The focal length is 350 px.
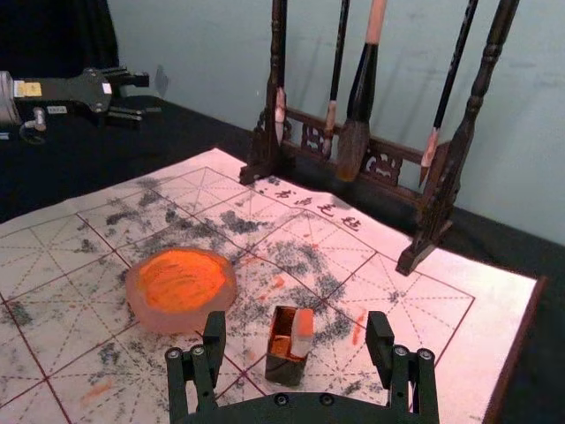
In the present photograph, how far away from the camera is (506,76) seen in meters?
0.38

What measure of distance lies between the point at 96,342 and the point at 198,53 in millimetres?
610

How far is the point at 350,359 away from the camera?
0.27m

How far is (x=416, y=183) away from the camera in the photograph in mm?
469

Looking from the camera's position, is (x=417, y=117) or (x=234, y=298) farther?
(x=417, y=117)

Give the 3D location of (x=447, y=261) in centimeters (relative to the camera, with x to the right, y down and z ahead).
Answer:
(17.4, 5.1, 36.1)

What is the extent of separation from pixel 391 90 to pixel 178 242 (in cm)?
33.9

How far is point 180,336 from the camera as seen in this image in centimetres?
27.7

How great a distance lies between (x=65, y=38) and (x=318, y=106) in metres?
0.73

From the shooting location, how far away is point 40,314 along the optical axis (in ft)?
0.95

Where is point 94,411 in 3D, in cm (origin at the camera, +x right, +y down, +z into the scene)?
(-12.1, 13.0, 22.5)

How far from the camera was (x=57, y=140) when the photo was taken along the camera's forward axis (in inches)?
23.61

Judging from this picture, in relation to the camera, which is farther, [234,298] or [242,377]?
[234,298]

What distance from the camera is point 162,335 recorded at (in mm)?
278

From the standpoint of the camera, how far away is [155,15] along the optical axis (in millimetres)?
756

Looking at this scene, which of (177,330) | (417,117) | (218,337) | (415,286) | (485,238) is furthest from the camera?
(417,117)

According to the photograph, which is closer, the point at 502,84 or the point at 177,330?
the point at 177,330

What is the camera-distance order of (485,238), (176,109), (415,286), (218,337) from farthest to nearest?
(176,109) → (485,238) → (415,286) → (218,337)

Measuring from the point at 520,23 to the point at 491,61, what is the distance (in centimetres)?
14.1

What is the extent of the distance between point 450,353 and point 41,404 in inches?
11.58

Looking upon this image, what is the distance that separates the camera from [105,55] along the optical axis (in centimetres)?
90.3

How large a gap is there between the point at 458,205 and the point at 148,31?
0.76m

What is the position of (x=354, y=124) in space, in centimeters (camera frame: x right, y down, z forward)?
(7.5, -8.9, 35.2)
